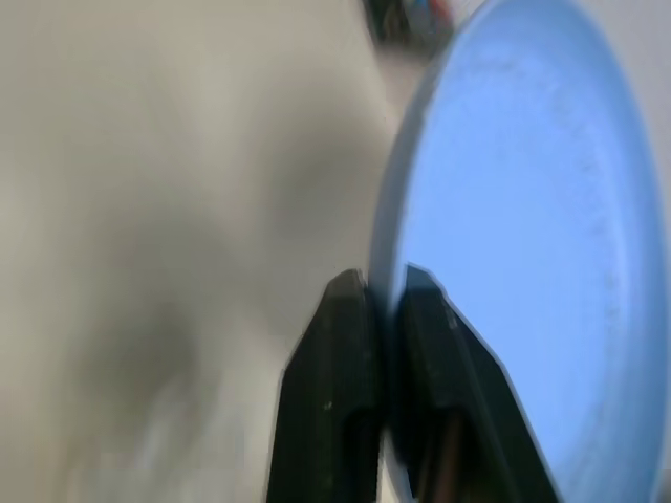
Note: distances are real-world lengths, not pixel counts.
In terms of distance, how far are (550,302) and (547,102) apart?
0.078 meters

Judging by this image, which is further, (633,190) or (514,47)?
(633,190)

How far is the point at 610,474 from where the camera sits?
0.166 meters

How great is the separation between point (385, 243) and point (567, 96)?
0.438ft

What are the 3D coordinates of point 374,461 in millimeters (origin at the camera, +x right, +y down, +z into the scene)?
(7, 33, 63)

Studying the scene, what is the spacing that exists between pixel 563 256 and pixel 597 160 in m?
0.050

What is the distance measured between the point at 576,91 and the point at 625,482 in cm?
16.1

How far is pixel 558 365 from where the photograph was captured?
16.6 centimetres

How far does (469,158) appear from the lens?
13.1cm

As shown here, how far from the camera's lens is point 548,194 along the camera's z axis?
6.48 inches

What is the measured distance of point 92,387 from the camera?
0.146m

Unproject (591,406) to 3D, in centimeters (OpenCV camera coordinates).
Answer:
(11.2, 6.7, 17.6)

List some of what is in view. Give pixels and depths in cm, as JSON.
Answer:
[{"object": "light blue plate", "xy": [524, 241], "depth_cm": 15.2}]

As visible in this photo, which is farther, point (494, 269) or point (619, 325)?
point (619, 325)

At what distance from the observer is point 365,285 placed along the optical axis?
0.082 metres

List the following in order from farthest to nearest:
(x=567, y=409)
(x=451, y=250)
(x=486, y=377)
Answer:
(x=567, y=409), (x=451, y=250), (x=486, y=377)

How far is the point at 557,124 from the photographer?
6.47 inches

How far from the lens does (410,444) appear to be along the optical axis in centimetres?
6.9
